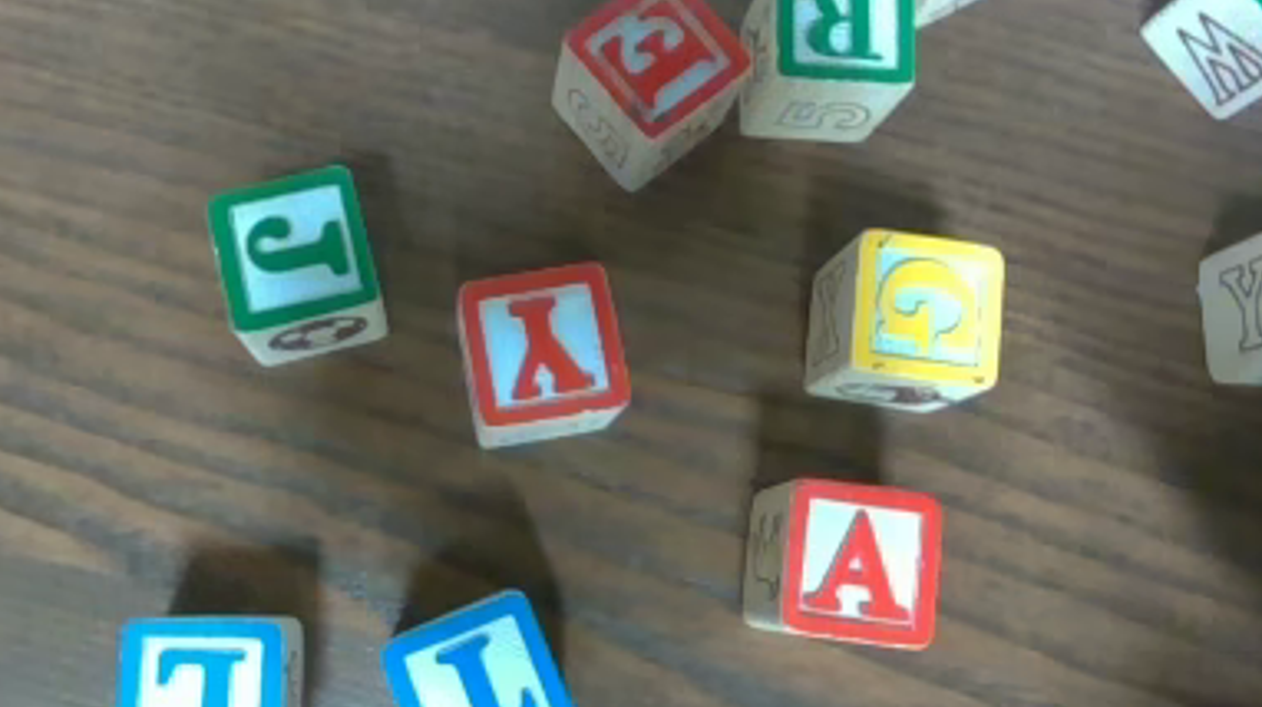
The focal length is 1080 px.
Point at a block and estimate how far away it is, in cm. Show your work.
Location: (652, 74)
Endpoints: (580, 135), (714, 17)
Span in pixels = sqrt((714 - 580)^2 + (135 - 17)^2) = 179 px
True span ≈ 3.8 cm
Distance = focal length * true span / span in pixels = 1080 * 3.8 / 179 = 22.9 cm
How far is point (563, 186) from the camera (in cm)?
25.1
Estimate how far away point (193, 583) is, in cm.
23.3
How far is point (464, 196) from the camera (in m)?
0.250
